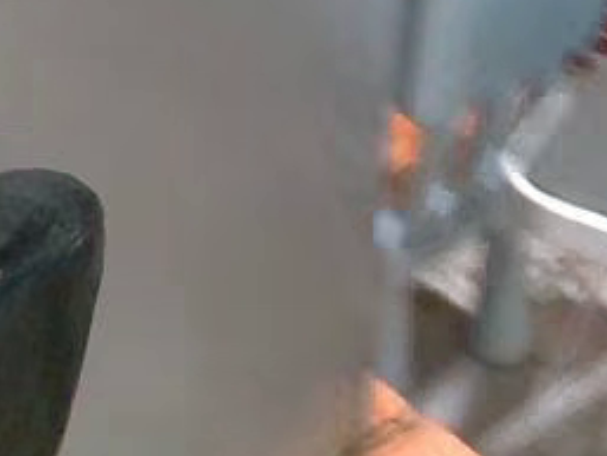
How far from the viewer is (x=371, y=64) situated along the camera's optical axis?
0.649 meters

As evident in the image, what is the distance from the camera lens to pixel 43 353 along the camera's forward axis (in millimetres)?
84

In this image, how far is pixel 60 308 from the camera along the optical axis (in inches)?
3.47

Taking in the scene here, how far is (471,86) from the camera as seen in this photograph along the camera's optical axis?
2.927 ft

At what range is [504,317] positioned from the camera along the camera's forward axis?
1176 millimetres

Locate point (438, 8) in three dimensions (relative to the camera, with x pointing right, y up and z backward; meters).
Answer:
(0.113, 0.185, -0.786)

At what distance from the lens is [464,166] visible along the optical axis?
977 mm

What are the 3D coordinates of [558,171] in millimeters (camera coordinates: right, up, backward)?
(240, 54, -885)

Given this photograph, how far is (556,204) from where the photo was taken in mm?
844

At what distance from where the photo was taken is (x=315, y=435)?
792 millimetres

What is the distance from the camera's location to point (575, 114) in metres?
0.967
